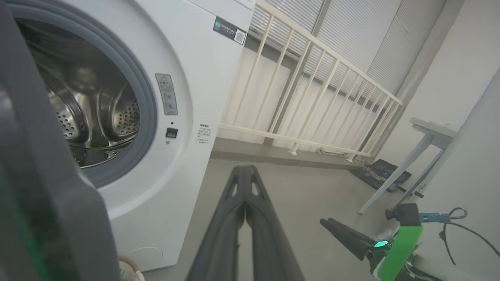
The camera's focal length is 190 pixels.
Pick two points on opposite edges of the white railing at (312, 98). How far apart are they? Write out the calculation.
Physical size ≈ 86.6 cm
Endpoints: (293, 154), (331, 48)
Size in pixels = √((331 - 293)² + (154 - 48)²) = 113 px
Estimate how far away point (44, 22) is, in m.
0.252
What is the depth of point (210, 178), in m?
1.028
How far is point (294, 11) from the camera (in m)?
1.283
